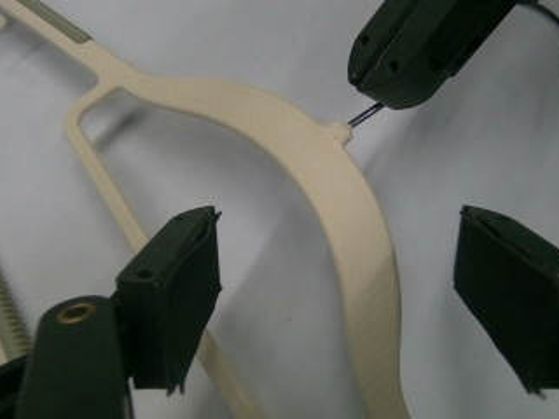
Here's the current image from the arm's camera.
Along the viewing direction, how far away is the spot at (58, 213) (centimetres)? 14.0 centimetres
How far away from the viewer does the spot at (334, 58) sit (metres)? 0.171 metres
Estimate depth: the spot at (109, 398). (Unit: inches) 1.9 inches
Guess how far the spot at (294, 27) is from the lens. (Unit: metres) 0.181 metres
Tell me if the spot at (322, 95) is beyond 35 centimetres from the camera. nope
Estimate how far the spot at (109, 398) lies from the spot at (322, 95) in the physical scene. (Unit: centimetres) 14.1 centimetres
